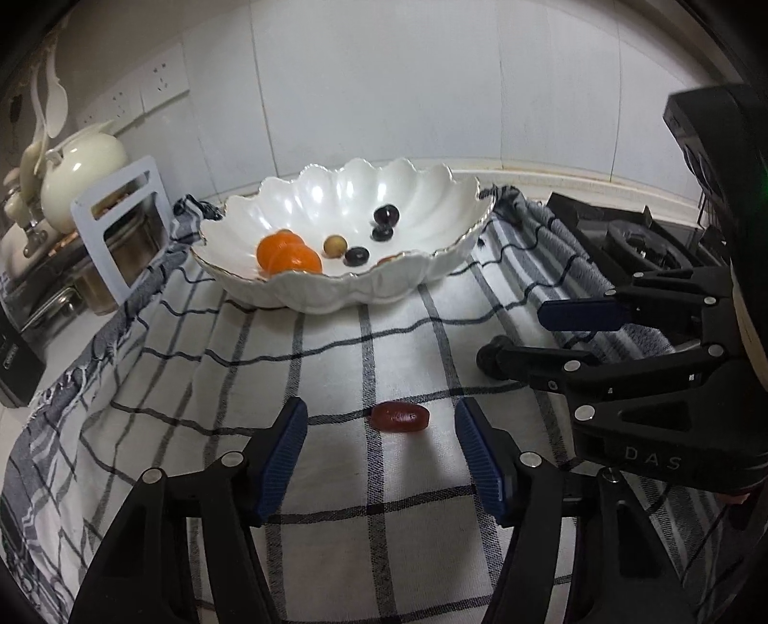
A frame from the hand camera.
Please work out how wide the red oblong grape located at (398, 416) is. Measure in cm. 2 centimetres
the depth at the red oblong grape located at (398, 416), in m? 0.15 metres
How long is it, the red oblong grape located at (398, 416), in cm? 3 centimetres
